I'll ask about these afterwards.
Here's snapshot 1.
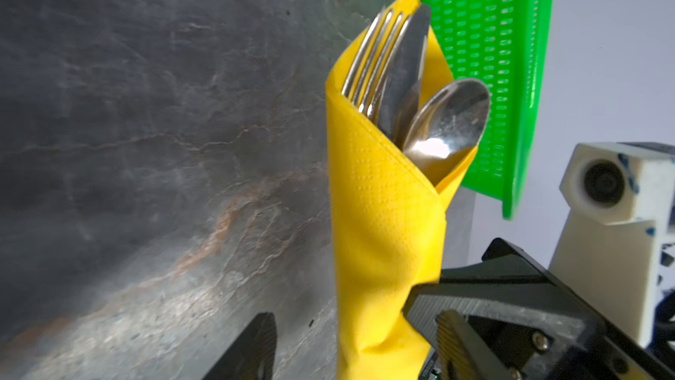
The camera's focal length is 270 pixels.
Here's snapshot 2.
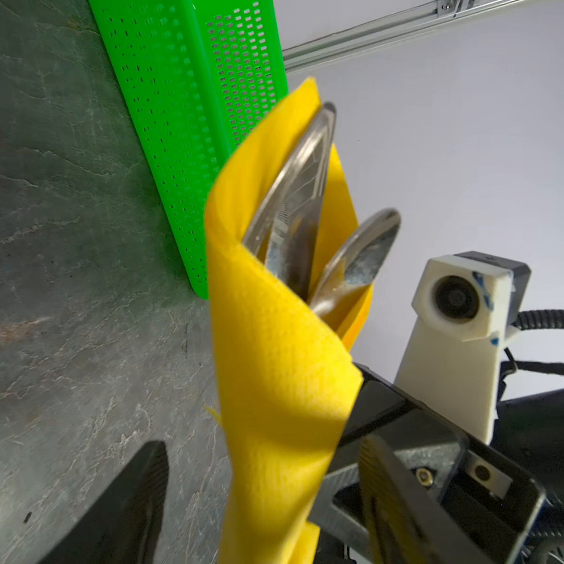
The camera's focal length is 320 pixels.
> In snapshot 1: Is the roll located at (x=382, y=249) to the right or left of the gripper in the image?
right
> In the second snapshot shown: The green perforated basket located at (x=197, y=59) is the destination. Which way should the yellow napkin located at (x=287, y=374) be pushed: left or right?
left
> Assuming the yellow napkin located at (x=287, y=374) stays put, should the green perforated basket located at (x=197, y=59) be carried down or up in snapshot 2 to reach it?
down
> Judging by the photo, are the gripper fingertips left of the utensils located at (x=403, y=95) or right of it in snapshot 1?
left
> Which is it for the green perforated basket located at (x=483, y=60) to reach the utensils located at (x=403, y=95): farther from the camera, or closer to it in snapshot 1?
closer
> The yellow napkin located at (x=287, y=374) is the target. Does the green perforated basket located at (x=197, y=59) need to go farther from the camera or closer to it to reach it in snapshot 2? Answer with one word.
closer
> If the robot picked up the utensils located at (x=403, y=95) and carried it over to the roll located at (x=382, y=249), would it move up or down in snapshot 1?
down
